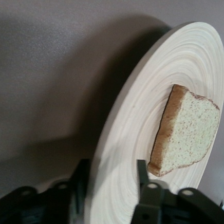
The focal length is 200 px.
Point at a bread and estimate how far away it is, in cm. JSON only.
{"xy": [188, 131], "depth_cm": 27.8}
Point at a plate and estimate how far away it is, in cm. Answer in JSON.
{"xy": [185, 55], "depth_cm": 22.3}
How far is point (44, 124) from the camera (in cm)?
14.8
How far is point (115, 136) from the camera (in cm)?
14.1
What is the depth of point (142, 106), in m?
0.199
